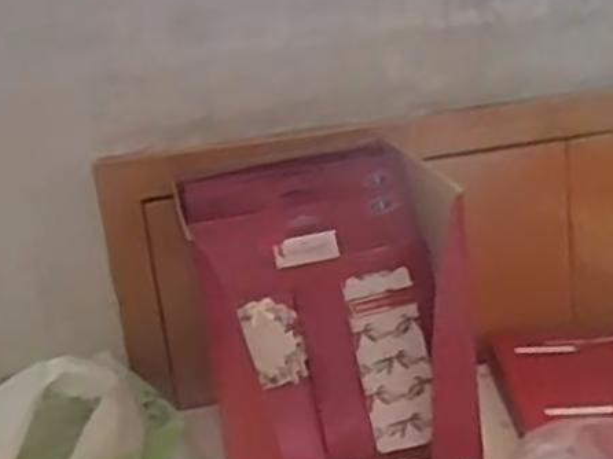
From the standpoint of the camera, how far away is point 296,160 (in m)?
0.870

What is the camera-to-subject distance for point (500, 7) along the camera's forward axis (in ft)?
3.062

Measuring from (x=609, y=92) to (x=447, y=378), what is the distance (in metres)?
0.430

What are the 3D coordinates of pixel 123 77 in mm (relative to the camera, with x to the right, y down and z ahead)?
(-172, -142, 862)

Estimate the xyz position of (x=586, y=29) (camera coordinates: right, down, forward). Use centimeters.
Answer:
(28.7, -20.5, 94.8)

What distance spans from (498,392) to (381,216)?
8.77 inches

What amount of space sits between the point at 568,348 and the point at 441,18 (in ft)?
1.158

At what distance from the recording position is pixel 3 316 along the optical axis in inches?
35.19

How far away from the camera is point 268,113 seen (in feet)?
2.937

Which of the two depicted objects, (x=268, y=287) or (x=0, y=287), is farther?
(x=0, y=287)

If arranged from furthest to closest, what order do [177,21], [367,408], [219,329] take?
[177,21]
[367,408]
[219,329]

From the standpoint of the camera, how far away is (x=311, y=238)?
78.8 cm

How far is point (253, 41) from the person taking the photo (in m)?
0.877

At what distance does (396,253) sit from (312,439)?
0.170 m

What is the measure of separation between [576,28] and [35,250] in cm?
58.9

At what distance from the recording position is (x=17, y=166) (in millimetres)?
879

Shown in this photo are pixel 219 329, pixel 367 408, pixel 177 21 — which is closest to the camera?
pixel 219 329

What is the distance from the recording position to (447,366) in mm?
708

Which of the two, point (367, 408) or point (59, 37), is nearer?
point (367, 408)

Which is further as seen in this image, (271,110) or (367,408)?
(271,110)

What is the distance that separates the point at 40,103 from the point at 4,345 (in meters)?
0.239

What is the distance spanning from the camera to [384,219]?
79.4 cm

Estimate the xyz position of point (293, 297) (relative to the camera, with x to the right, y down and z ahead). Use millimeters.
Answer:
(-11, 57, 768)
